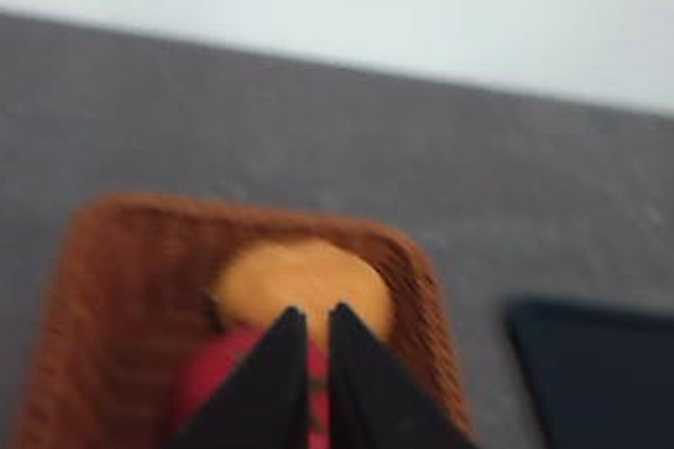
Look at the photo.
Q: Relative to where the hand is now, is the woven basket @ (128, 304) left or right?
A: left
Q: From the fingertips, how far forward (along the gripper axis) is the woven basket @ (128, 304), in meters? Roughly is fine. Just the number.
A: 0.31
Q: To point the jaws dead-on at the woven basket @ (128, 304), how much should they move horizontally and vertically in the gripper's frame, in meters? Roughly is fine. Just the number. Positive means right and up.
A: [-0.10, -0.19]
